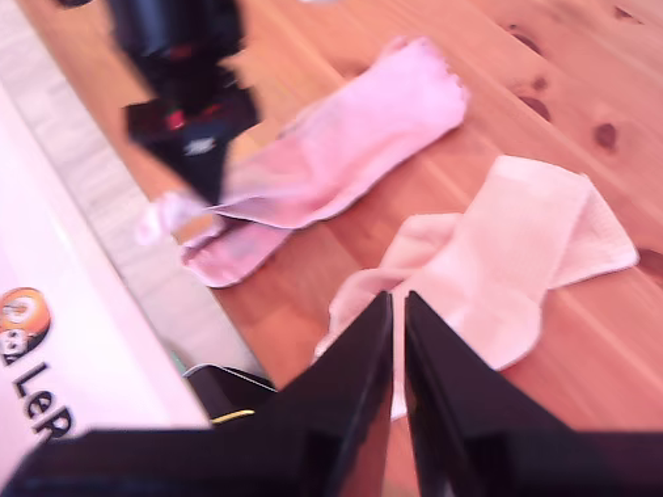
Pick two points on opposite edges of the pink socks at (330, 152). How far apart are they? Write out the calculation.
Actual span ≈ 24.2 cm
Edge pixels: (182, 251), (451, 72)
Span in pixels = sqrt((451 - 182)^2 + (251 - 72)^2) = 323 px
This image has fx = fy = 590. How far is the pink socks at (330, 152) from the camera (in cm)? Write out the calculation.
Depth = focal length * actual span / span in pixels = 590 * 24.2 / 323 = 44.2 cm
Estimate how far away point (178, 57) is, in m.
0.278
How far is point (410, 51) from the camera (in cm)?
48.1
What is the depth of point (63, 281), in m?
0.379
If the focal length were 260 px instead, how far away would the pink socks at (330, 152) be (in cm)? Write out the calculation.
Depth = focal length * actual span / span in pixels = 260 * 24.2 / 323 = 19.5 cm
